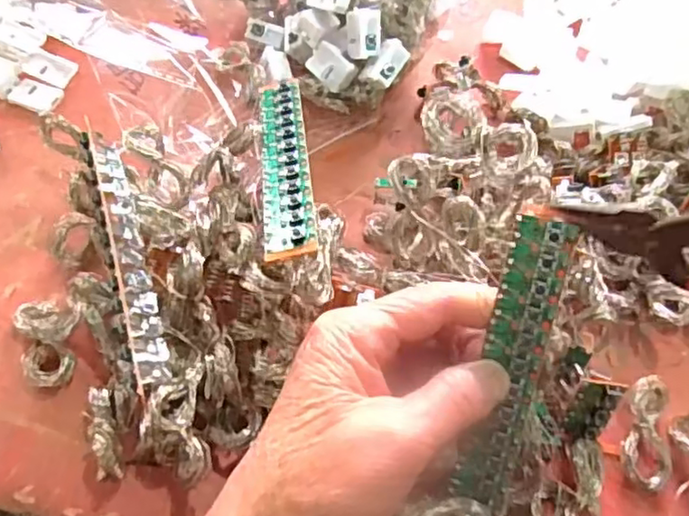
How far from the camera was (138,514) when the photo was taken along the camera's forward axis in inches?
10.48

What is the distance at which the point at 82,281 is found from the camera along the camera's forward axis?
0.27 m

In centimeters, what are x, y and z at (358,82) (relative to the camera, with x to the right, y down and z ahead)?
(0.7, -10.3, 37.5)

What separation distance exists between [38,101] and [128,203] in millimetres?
147

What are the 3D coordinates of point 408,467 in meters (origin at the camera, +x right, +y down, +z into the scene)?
(0.020, 0.067, 0.214)

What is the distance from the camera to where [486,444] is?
25.3 cm

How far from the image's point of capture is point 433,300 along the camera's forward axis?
9.53 inches

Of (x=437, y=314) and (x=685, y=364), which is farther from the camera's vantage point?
(x=685, y=364)

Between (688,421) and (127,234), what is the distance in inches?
10.47

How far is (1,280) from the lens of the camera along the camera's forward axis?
311 millimetres

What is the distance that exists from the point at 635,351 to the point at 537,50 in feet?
0.66

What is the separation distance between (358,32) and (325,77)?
0.03 metres

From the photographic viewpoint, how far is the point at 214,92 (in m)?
0.38

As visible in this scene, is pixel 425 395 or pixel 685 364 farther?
pixel 685 364

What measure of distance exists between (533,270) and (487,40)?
0.25 metres

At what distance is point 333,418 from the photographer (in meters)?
0.22

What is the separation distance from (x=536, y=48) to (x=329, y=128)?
14.9 cm

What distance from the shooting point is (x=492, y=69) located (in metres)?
0.43

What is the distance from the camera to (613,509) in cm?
29.2

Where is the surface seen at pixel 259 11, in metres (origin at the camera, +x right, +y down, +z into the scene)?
(-0.055, -0.159, 0.404)
